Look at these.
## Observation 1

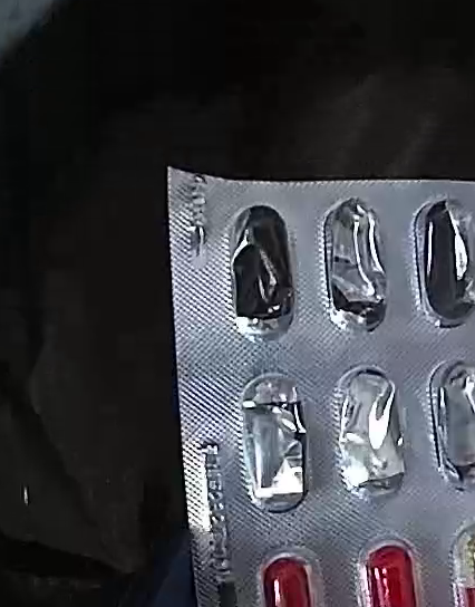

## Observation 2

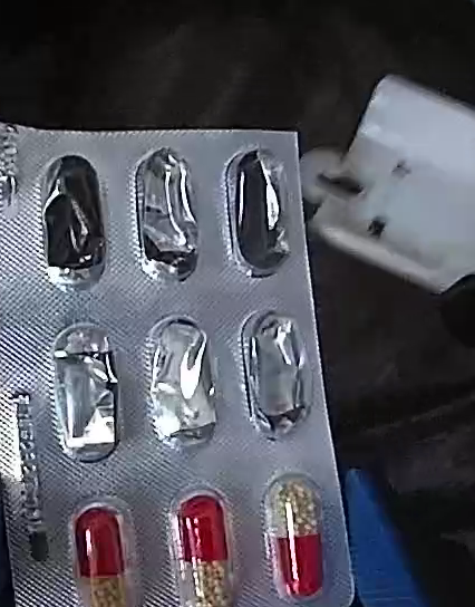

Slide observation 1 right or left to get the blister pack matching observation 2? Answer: Left
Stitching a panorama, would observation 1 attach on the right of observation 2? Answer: No
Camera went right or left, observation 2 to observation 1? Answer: Left
